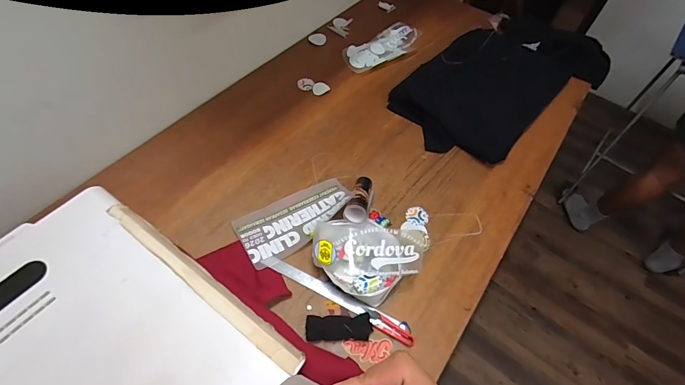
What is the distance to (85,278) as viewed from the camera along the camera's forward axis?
1.868ft

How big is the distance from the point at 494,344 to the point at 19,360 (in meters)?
1.534

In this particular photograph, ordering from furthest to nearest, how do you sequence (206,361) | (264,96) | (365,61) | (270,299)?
1. (365,61)
2. (264,96)
3. (270,299)
4. (206,361)

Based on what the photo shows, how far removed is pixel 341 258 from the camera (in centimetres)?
78.3

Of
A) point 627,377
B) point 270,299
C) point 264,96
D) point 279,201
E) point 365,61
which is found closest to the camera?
point 270,299

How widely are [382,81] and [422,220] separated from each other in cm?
51.0

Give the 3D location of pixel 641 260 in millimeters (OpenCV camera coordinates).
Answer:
(1438, 329, 1730)

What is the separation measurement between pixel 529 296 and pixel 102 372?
162.1 centimetres

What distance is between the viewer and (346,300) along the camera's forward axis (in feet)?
2.445

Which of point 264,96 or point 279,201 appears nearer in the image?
point 279,201

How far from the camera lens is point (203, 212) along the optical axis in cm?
85.9

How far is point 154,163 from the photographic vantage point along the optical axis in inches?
36.89

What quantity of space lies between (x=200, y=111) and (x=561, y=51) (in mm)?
1273

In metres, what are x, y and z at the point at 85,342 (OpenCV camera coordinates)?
(-0.367, 0.214, 0.515)

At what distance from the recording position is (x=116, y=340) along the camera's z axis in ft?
1.703

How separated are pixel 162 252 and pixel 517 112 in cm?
138.2

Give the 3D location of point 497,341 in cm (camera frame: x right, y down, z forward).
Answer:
(64.9, 62.3, 150.8)

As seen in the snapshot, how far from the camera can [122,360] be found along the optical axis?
1.661 ft

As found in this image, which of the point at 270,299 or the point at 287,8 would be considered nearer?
the point at 270,299

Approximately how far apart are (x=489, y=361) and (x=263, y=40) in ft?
5.010

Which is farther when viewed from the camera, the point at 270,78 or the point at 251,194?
the point at 270,78

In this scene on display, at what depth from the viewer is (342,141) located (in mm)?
1002

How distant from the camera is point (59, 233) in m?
0.608
